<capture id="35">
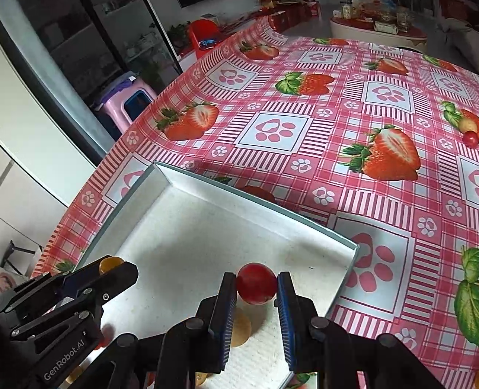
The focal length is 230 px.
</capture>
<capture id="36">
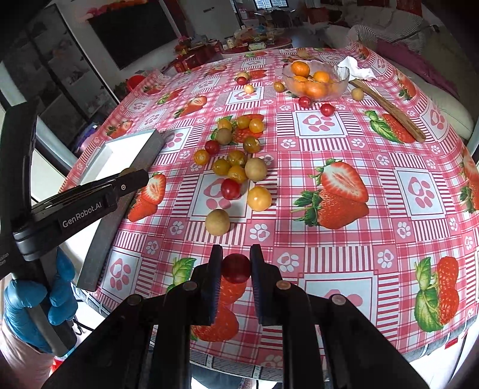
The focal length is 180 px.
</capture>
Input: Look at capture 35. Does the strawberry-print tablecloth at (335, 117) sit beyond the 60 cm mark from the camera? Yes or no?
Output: no
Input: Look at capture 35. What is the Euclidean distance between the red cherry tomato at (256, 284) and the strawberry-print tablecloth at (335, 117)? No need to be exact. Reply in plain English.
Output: Approximately 22 cm.
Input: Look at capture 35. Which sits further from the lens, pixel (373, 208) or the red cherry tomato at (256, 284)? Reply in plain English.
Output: I think pixel (373, 208).
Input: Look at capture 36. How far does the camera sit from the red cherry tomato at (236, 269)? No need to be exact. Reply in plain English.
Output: Roughly 11 cm.
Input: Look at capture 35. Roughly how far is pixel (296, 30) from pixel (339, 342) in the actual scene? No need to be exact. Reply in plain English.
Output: Roughly 323 cm in a straight line.
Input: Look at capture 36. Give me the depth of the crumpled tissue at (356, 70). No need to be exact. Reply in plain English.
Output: Maybe 24 cm.
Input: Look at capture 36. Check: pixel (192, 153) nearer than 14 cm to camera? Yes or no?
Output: no
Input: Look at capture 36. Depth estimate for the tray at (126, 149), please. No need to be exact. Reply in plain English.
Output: 35 cm.
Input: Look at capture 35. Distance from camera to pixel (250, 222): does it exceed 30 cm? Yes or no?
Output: no
